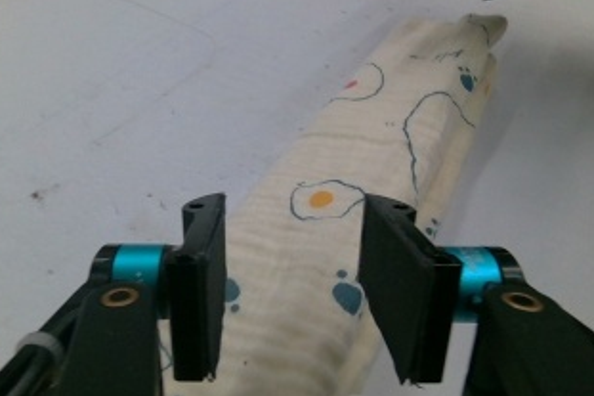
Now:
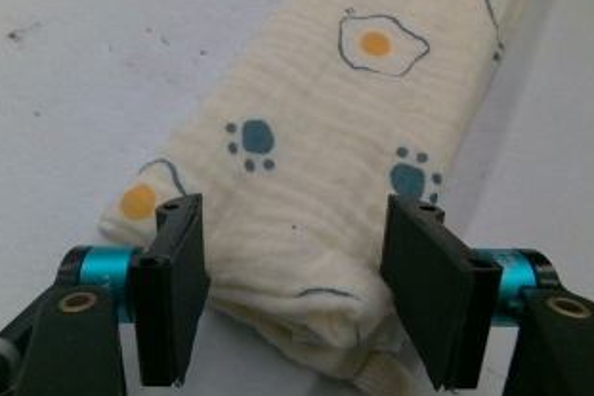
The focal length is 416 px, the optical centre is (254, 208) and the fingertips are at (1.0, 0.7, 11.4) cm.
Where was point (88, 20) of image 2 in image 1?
[100, 183]
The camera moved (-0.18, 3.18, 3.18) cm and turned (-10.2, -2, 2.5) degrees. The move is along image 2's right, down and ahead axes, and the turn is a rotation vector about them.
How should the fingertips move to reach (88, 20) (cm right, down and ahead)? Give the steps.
Match in image 1: (100, 183)
Lens distortion: small
With the camera's turn undone = (100, 183) rotated by (10.2, 2, -2.5) degrees = (110, 114)
Parallax in y = 114 - 20 = 94 px
Pixels from centre = 114 - 208 = -94 px
Depth = (focal length * move down - pixels from centre * move ahead) / parallax = (416 * 3.18 - (-94) * 3.18) / 94 = (1322.88 - (-298.92)) / 94 = 1621.8 / 94 = 17.3 cm
Right of the camera = (x - centre x) * depth / focal length = (88 - 254) * 17.3 / 416 = -6.9 cm
Down from the camera = (y - centre y) * depth / focal length = (20 - 208) * 17.3 / 416 = -7.8 cm
Offset = (right, down, depth) - fingertips = (-6.9, -7.8, 17.3) - (1.0, 0.7, 11.4) = (-7.9, -8.5, 5.9) cm
Is that point where the fingertips would close? no
